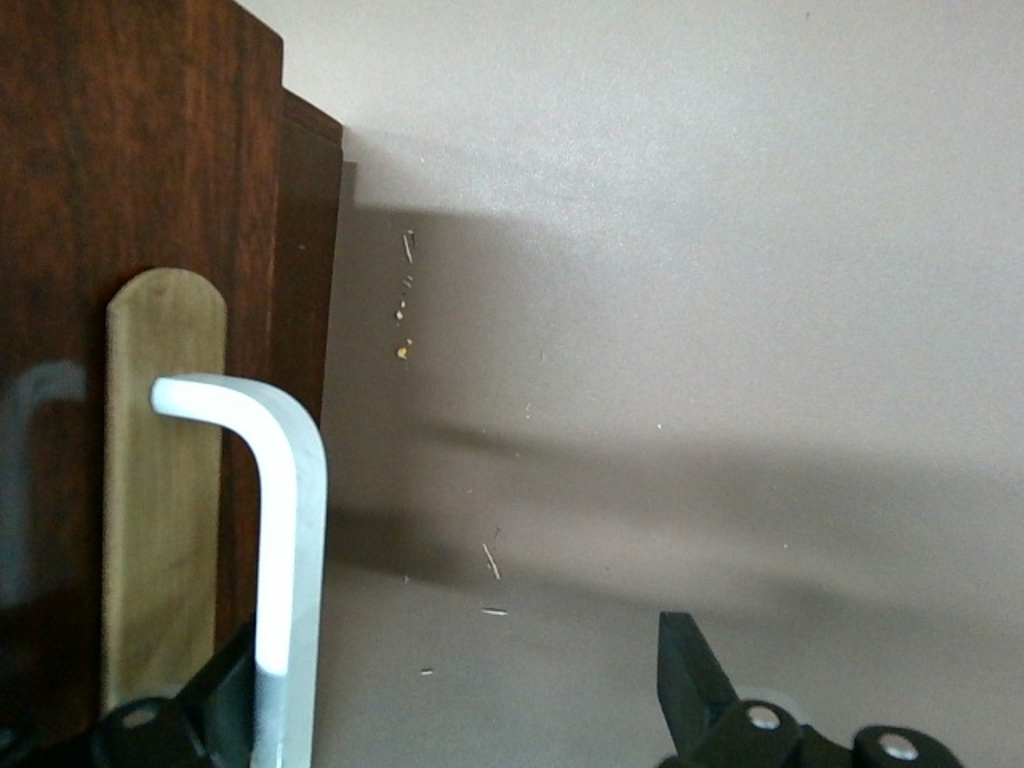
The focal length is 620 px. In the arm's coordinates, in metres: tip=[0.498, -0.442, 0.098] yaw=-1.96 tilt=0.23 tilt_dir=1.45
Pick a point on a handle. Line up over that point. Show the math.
Handle: pixel (292, 530)
Going straight down, the gripper lands at: (549, 497)
Gap right in the image ≈ -0.022 m
Gap up in the image ≈ 0.043 m (measured parallel to the ground, though from here the point appears below the landing spot)
Image right, in the arm's axes = (cos(yaw), sin(yaw)) = (cos(-1.96), sin(-1.96)) = (-0.379, -0.925)
Image up, in the arm's axes = (-sin(yaw), cos(yaw)) = (0.925, -0.379)
Move = gap right × image right + gap up × image up = -0.022 × (-0.379, -0.925) + 0.043 × (0.925, -0.379) = (0.048, 0.004) m
Target = tip + move = (0.498, -0.442) + (0.048, 0.004) = (0.546, -0.438) m
Length of the move = √(0.048² + 0.004²) = 0.048 m
Already lined up (within 0.02 m)? 0.048 ≥ 0.02, so no
